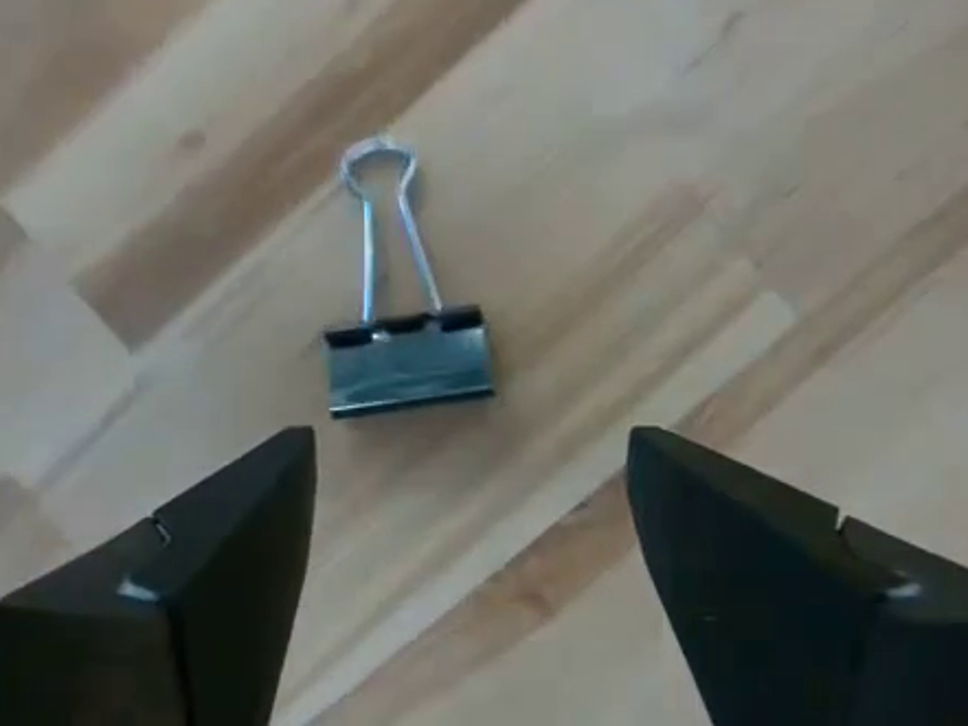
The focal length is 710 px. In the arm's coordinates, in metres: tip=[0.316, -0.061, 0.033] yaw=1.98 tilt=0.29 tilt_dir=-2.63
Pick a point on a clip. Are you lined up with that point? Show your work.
Clip: at (407, 356)
Where the gripper would land: (474, 410)
Offset right in the picture: about -0.015 m
Offset up in the picture: about 0.013 m
Picture right, in the arm's axes = (cos(yaw), sin(yaw)) = (cos(1.98), sin(1.98)) = (-0.398, 0.917)
Picture up, in the arm's axes = (-sin(yaw), cos(yaw)) = (-0.917, -0.398)
Move = offset right * picture right + offset up * picture up = -0.015 * (-0.398, 0.917) + 0.013 * (-0.917, -0.398) = (-0.006, -0.019) m
Goal = tip + move = (0.316, -0.061) + (-0.006, -0.019) = (0.310, -0.080) m
Length of the move = sqrt((-0.006)^2 + (-0.019)^2) = 0.01992 m
Lined up (within 0.02 m)? 0.01992 < 0.02, so yes
